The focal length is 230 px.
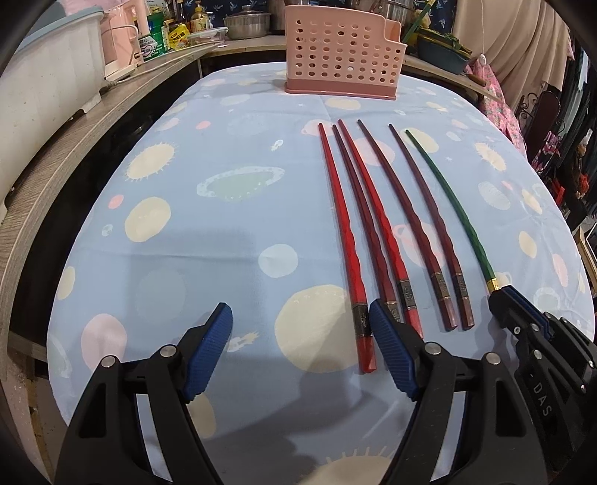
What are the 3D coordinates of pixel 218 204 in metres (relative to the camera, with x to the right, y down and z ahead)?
(-0.062, -0.029, 0.168)

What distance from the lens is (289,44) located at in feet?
0.763

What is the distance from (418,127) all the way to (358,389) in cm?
30.5

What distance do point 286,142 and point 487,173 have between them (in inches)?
9.86

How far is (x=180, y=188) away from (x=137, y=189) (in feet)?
0.183

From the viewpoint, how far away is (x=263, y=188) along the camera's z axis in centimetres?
17.7

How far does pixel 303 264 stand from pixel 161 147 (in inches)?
8.70

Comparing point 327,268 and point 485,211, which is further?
point 485,211

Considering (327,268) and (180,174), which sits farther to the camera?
(180,174)

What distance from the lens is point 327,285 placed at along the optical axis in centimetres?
13.4

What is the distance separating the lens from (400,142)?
219 mm

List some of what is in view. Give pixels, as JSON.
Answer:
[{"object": "wooden counter", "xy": [75, 149]}, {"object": "white bin", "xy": [44, 82]}]

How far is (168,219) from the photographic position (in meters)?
0.160

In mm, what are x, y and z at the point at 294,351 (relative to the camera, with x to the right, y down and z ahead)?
(-2, 59, 113)

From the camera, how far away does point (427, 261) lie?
14.1 centimetres

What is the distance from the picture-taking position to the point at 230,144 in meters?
0.213

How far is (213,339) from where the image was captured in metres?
0.090

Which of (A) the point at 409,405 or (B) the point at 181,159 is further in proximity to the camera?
(B) the point at 181,159
